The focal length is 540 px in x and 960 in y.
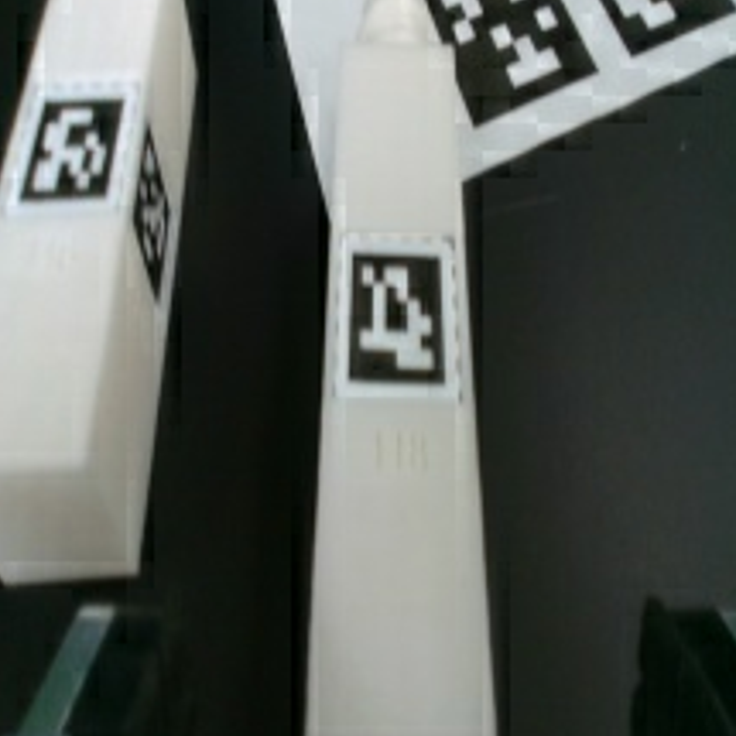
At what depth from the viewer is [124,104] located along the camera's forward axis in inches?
5.38

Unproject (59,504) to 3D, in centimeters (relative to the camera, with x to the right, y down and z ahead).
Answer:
(-6.2, 1.5, 11.0)

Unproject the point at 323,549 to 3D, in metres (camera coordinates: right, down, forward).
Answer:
(-0.008, 0.018, 0.097)

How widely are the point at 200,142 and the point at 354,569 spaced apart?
0.372 ft

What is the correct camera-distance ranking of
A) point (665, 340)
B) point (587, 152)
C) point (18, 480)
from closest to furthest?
point (18, 480), point (665, 340), point (587, 152)

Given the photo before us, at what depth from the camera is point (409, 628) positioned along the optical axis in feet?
0.30

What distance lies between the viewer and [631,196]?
0.17 metres

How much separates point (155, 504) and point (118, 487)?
16 millimetres

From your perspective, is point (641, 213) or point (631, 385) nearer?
point (631, 385)

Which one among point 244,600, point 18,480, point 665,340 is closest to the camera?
point 18,480

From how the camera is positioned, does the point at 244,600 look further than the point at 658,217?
No

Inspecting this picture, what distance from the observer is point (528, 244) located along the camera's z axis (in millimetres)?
160

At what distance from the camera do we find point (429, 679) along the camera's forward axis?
88mm

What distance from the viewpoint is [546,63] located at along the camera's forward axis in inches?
7.36

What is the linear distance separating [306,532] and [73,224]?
66mm

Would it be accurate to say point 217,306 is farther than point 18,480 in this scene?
Yes

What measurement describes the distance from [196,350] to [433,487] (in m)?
0.08

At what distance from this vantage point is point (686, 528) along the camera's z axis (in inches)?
5.11

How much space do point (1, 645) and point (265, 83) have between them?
0.388ft

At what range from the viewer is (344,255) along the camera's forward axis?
120 millimetres

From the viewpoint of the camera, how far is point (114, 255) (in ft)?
0.40

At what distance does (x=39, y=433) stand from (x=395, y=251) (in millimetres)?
74

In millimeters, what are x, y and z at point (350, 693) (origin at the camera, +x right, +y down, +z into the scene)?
(-3, 30, 88)
